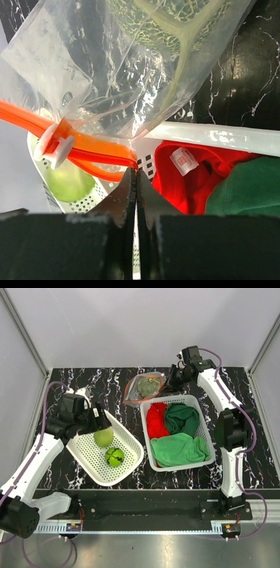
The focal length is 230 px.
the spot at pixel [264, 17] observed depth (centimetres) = 21
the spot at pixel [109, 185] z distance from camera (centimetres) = 36
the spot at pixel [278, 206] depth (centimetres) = 15
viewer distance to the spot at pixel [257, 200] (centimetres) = 15
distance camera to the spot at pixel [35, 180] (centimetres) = 83
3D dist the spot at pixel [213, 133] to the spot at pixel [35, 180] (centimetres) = 81
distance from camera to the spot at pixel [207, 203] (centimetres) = 19
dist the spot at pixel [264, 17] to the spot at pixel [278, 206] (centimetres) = 17
